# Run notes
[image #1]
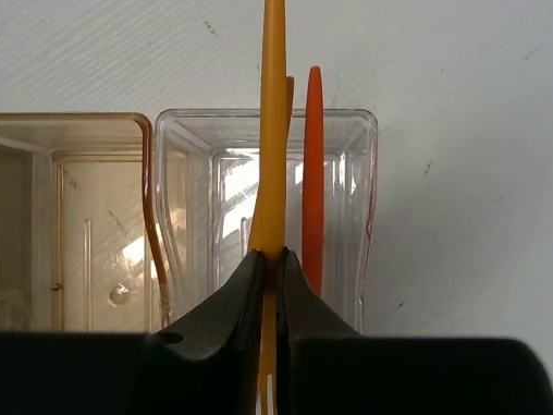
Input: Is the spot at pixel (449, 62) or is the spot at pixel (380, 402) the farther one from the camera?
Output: The spot at pixel (449, 62) is the more distant one.
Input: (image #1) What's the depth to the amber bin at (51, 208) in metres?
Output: Maybe 0.225 meters.
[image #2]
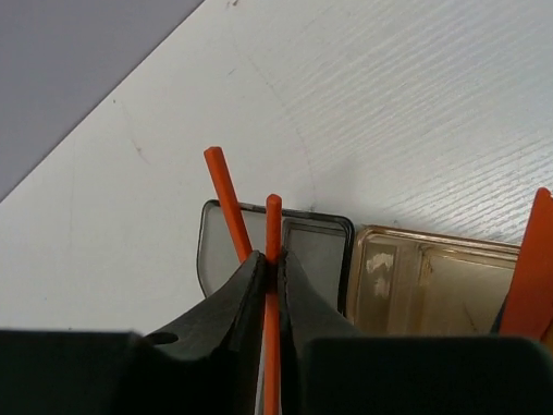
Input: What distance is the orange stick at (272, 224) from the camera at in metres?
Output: 0.144 meters or so.
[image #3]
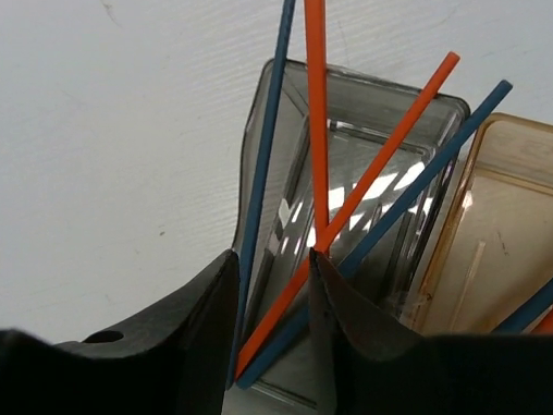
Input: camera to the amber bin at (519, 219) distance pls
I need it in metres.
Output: 0.199 meters, roughly.
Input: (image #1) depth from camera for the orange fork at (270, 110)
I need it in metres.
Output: Somewhere near 0.136 meters.
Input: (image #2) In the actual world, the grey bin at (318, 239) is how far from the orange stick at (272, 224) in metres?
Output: About 0.029 meters apart.
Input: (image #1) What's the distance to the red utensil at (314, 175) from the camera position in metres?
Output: 0.152 meters, roughly.
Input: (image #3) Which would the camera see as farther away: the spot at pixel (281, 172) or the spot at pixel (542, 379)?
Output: The farther one is the spot at pixel (281, 172).
